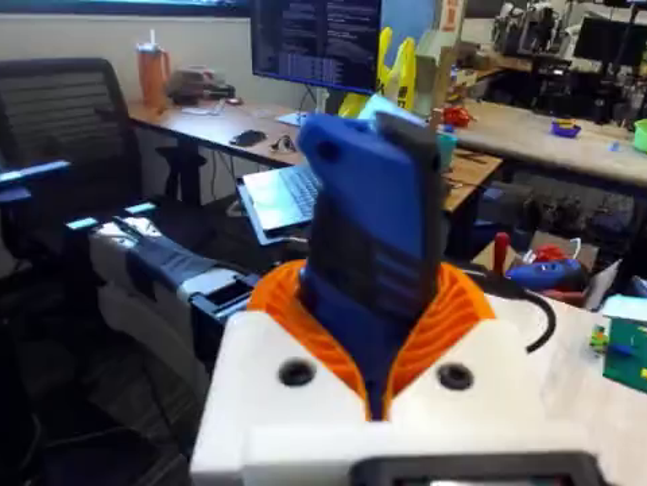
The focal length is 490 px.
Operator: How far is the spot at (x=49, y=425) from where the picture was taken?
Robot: 1.46 meters
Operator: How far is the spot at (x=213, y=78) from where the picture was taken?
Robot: 2.26 meters
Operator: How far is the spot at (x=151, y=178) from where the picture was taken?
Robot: 2.16 meters
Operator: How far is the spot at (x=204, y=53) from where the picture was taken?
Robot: 2.48 meters
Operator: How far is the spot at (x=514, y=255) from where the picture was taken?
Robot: 1.13 meters
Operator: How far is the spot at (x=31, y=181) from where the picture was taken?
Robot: 1.06 meters
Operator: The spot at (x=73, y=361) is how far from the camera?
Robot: 1.69 meters
